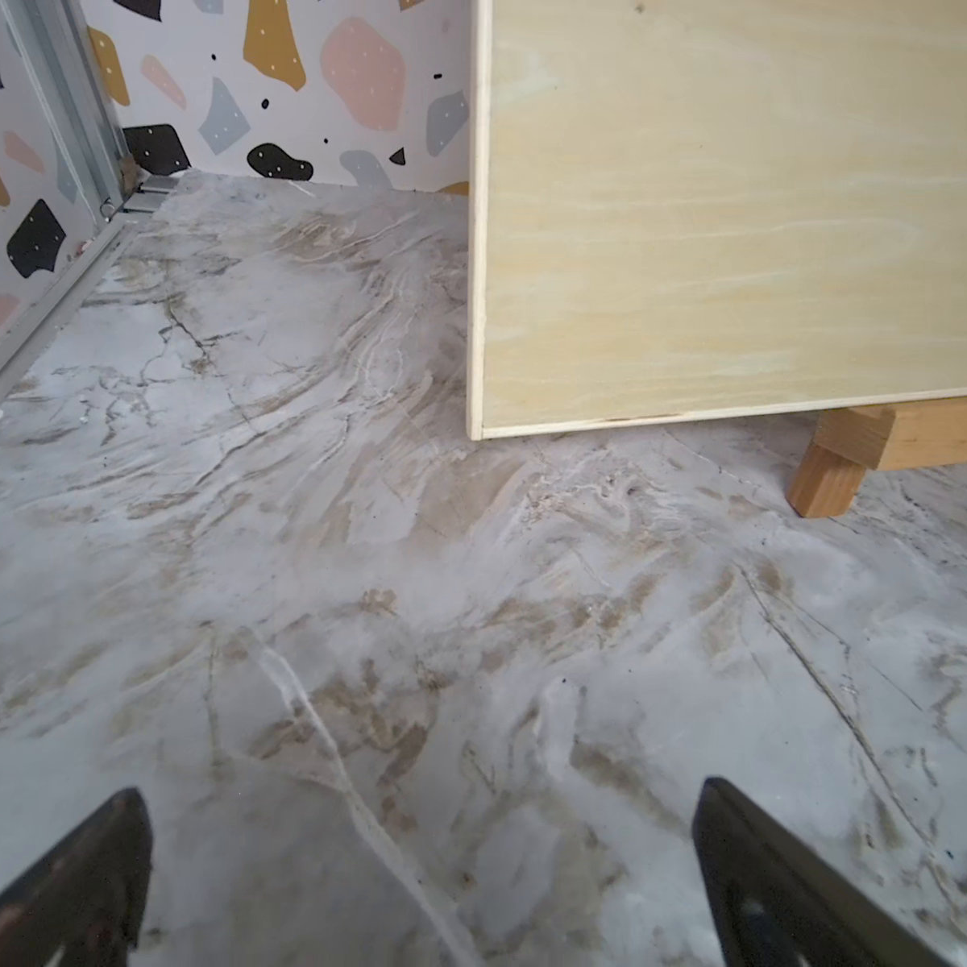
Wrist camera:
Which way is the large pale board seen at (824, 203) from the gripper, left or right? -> right
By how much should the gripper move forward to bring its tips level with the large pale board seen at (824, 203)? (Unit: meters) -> 0.112 meters
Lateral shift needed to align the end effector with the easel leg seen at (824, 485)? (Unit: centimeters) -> right 15.6 centimeters
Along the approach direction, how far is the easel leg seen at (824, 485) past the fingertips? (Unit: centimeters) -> 13.0 centimeters
